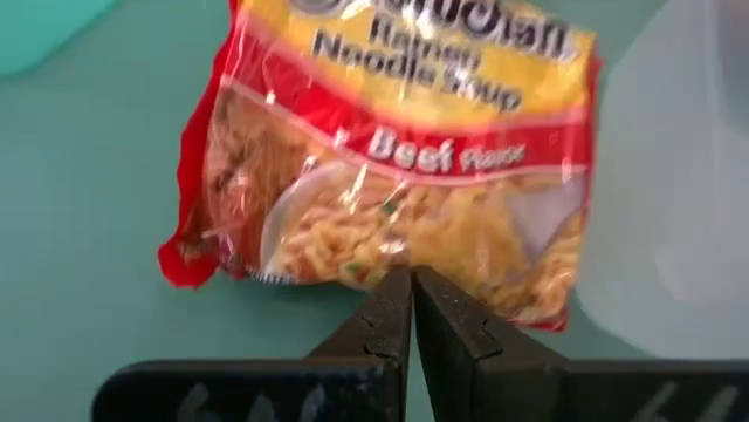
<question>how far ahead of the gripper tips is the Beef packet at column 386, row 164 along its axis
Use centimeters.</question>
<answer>0.6 centimeters along the approach axis.</answer>
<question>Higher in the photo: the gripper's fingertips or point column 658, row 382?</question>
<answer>The gripper's fingertips are higher in the photo.</answer>
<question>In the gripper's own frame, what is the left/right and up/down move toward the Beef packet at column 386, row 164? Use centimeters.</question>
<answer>It's 0.8 centimeters left and 3.3 centimeters up.</answer>
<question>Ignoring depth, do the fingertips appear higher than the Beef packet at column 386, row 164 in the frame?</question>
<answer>No.</answer>
